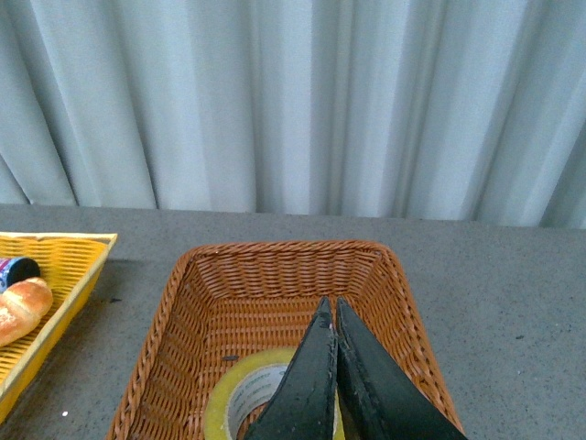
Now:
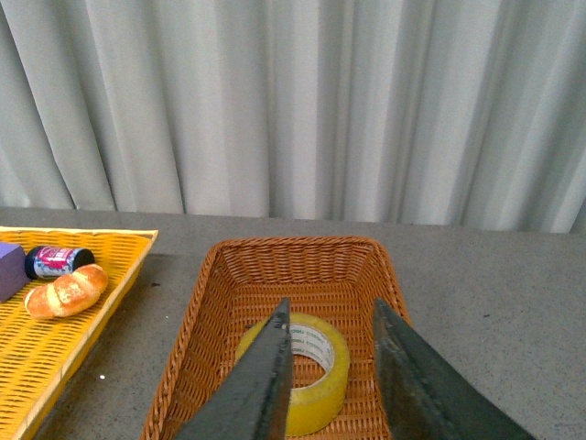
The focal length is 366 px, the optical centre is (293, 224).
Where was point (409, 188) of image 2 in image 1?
[418, 178]
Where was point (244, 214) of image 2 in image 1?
[226, 209]
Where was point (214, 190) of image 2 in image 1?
[191, 181]
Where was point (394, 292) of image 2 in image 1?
[410, 317]
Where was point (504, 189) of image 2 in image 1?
[528, 179]
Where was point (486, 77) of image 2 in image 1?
[516, 43]
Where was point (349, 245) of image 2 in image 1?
[351, 251]
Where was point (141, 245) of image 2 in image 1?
[97, 252]
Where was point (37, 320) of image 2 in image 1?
out of view
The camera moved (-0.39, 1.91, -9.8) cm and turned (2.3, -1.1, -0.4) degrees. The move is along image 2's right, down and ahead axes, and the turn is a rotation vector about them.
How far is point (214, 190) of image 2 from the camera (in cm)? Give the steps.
Match in image 1: (191, 181)
Lens distortion: small
Without the rotation = (191, 181) rotated by (-2.3, 1.1, 0.4) degrees = (199, 195)
Disparity in x = 199 - 214 = -15 px
Pixels from centre = 199 - 293 = -94 px
Depth = (focal length · move right - pixels from centre · move ahead) / disparity = (366 · (-0.39) - (-94) · (-9.8)) / (-15) = (-142.74 - 921.2) / (-15) = -1063.94 / (-15) = 70.9 cm
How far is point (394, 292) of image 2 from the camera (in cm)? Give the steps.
Match in image 1: (410, 317)
Lens distortion: small
Without the rotation = (410, 317) rotated by (-2.3, 1.1, 0.4) degrees = (418, 334)
Disparity in y = 334 - 292 = 42 px
Pixels from centre = 334 - 224 = 110 px
Depth = (focal length · move down - pixels from centre · move ahead) / disparity = (366 · 1.91 - 110 · (-9.8)) / 42 = (699.06 - (-1078)) / 42 = 1777.06 / 42 = 42.3 cm
